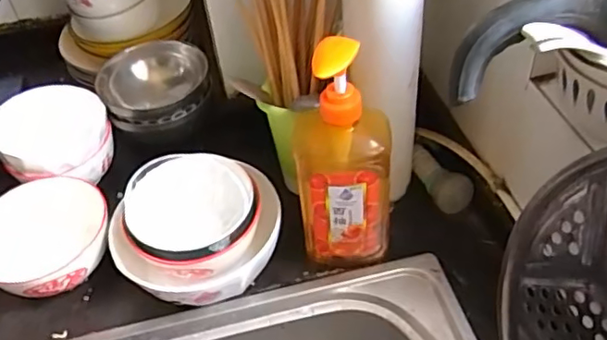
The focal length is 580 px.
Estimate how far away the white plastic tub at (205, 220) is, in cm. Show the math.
Opposite edges: (108, 228), (281, 228)
Real size ~ 18.1 cm
Size in the image = 281 - 108 = 173 px
Depth = focal length * real size / size in the image = 580 * 18.1 / 173 = 60.7 cm
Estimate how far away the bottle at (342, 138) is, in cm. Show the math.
Opposite edges: (340, 36), (340, 265)
Real size ~ 22.0 cm
Size in the image = 265 - 36 = 229 px
Depth = focal length * real size / size in the image = 580 * 22.0 / 229 = 55.7 cm
